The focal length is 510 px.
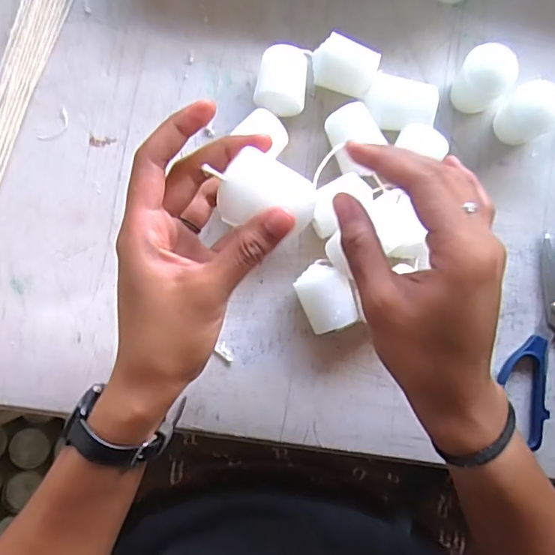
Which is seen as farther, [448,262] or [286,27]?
[286,27]

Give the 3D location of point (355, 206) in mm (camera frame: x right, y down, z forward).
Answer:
(40, -36, 259)

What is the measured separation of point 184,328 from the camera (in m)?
0.256

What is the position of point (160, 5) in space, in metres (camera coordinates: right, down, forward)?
(-0.094, -0.220, 0.413)

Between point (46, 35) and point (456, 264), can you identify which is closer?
point (456, 264)

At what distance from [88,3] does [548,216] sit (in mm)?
408

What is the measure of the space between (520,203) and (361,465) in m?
0.261

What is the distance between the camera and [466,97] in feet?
1.282

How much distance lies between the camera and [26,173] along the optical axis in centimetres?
39.2

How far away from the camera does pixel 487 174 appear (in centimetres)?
41.1

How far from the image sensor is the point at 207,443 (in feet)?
1.524

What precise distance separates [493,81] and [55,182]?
0.341m

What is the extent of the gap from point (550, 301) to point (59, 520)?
0.371m

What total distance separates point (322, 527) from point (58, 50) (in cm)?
42.0

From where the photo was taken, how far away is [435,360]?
0.814 feet

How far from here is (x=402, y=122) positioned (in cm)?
38.8

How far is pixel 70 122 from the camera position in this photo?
399 millimetres

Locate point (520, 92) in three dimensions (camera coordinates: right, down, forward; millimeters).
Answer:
(180, -137, 378)

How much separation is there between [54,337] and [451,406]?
0.283 metres

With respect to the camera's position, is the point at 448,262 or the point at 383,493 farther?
the point at 383,493

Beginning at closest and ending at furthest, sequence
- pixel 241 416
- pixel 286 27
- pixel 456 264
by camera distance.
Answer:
pixel 456 264
pixel 241 416
pixel 286 27

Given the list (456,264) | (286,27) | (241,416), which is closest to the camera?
(456,264)

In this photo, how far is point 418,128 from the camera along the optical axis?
385 mm
